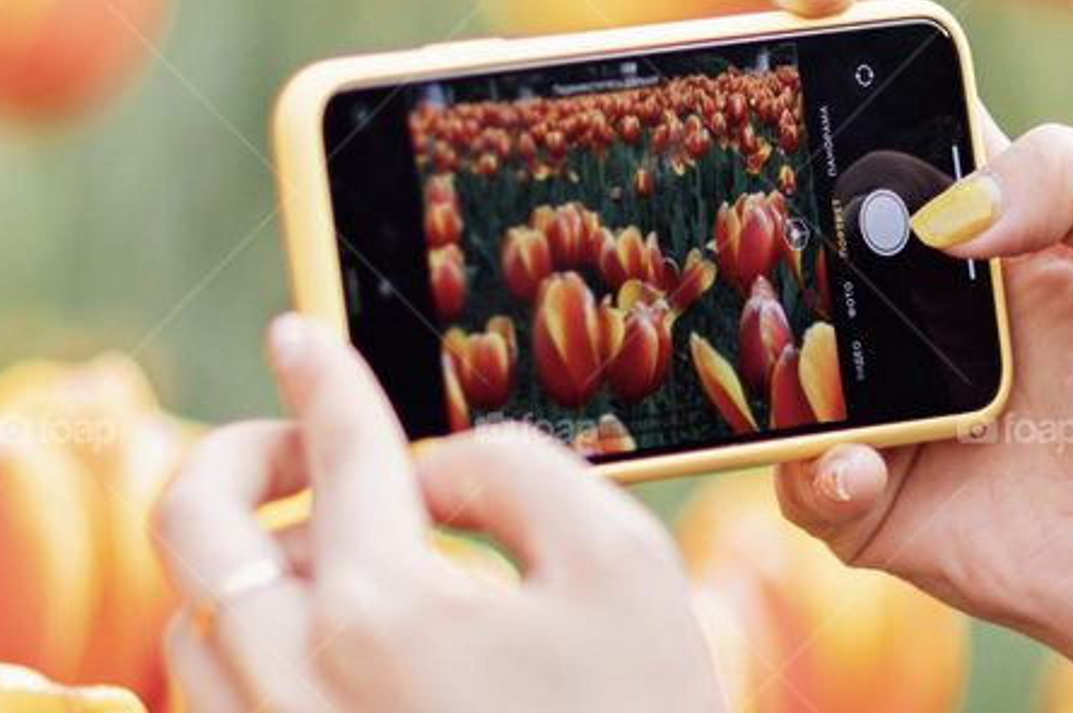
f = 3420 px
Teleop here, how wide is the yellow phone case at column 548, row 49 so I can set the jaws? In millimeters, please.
84

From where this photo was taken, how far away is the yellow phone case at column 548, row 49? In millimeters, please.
667

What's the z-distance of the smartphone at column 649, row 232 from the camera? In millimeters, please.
676

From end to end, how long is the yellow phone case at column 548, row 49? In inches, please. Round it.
6

